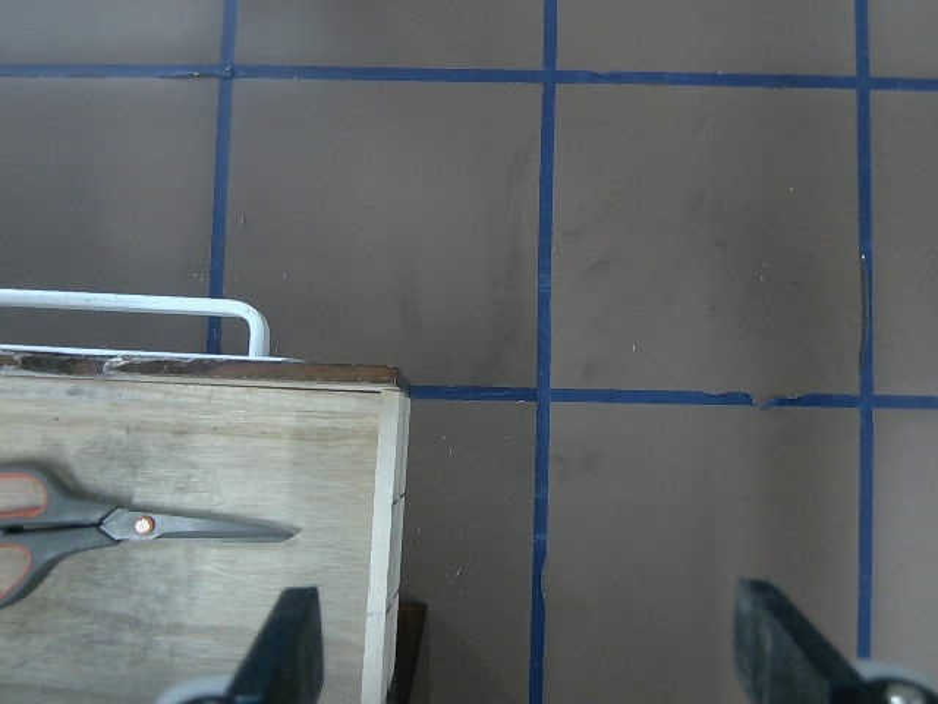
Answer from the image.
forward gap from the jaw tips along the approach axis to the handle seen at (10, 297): 20 centimetres.
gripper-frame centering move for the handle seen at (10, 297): 25 centimetres to the left and 7 centimetres up.
